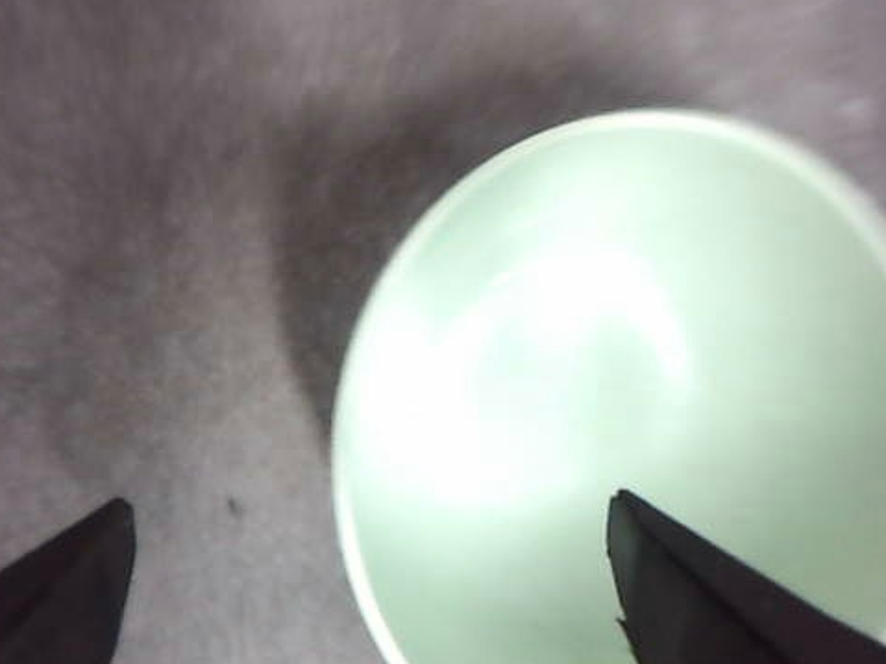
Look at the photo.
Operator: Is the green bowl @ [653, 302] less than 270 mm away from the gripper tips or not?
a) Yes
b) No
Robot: a
